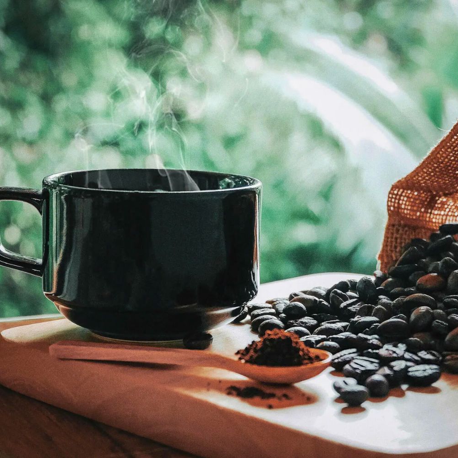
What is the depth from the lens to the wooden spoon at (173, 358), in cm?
37.2
